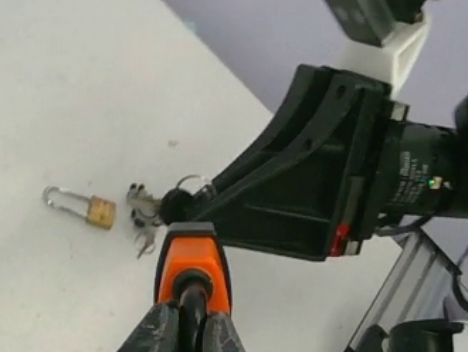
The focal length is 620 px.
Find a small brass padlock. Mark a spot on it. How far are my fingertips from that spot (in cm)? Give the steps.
Where the fingertips would meet: at (192, 320), depth ≈ 14.9 cm
Small brass padlock: at (94, 210), depth ≈ 62.6 cm
Ahead = object depth − fingertip depth = 62.6 − 14.9 = 47.7 cm
Right of the fingertips ≈ -11.6 cm
Down from the fingertips ≈ -5.7 cm
Total distance = √(ahead² + right² + down²) = √(47.7² + (-11.6)² + (-5.7)²) = 49.4 cm
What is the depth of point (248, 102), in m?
0.847
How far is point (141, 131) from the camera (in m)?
0.721
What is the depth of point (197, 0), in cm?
88.2
